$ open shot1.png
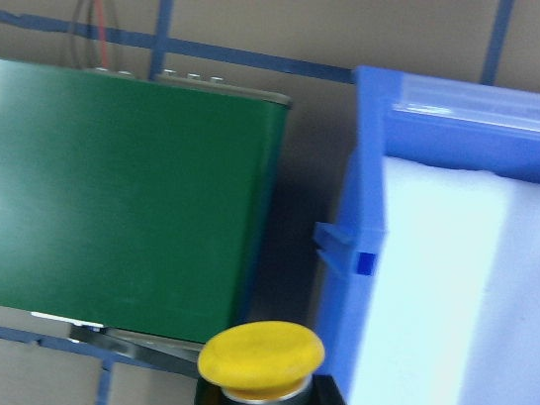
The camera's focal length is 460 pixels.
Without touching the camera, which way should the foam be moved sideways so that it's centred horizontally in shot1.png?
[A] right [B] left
B
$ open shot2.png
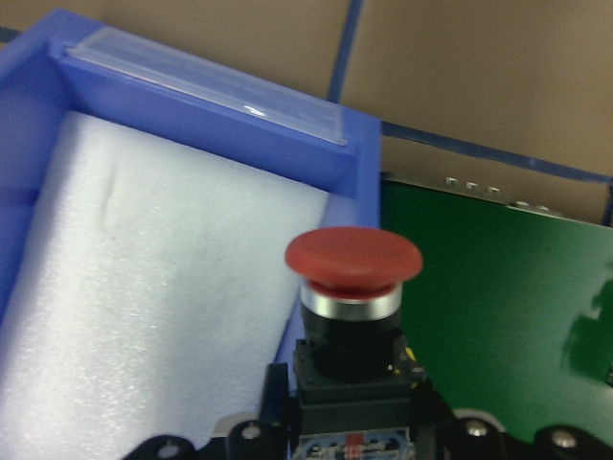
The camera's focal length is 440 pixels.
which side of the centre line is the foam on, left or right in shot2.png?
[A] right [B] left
B
